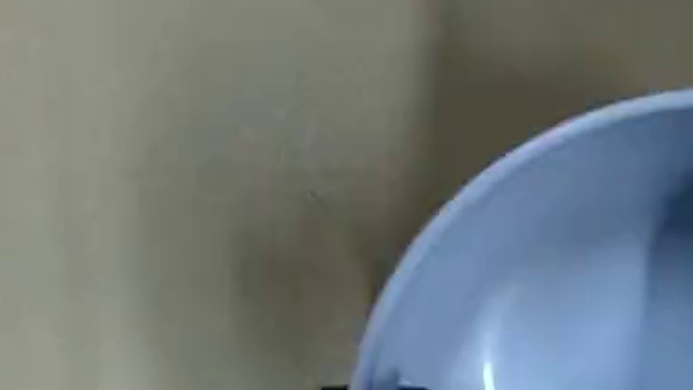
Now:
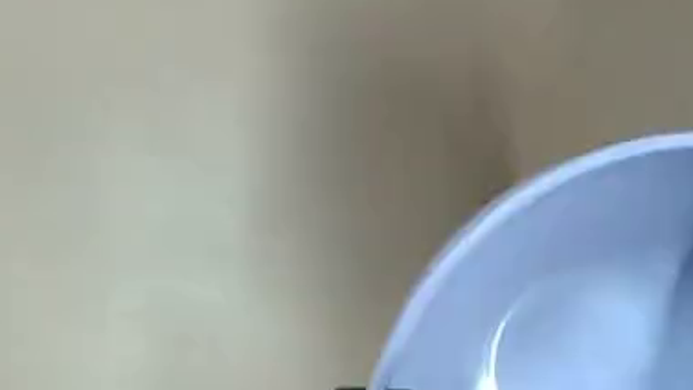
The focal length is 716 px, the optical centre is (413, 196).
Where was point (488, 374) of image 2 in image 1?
moved
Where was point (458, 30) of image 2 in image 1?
out of view
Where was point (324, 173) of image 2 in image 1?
out of view
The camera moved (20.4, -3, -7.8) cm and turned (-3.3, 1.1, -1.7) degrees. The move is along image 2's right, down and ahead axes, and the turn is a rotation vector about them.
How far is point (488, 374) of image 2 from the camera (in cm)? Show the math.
Match in image 1: it moved, so can't triangulate
Depth ≈ 18.7 cm
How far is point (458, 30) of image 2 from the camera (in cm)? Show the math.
Match in image 1: out of view, so can't triangulate
Depth ≈ 24.2 cm
